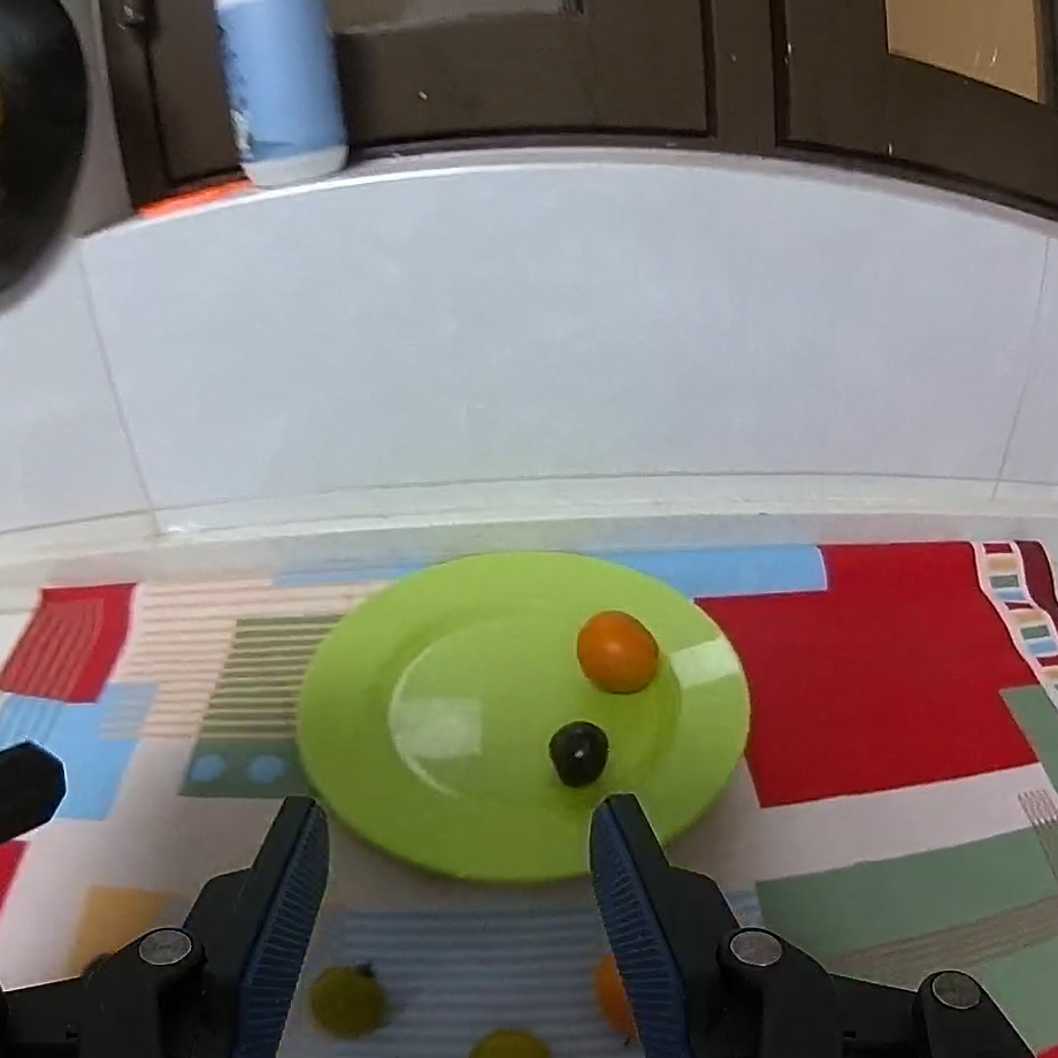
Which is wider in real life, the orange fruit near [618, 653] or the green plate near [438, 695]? green plate
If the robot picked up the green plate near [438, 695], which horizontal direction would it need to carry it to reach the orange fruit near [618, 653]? right
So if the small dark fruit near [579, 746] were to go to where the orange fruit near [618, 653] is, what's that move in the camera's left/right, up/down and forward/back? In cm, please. 2 right, 4 up, 3 forward
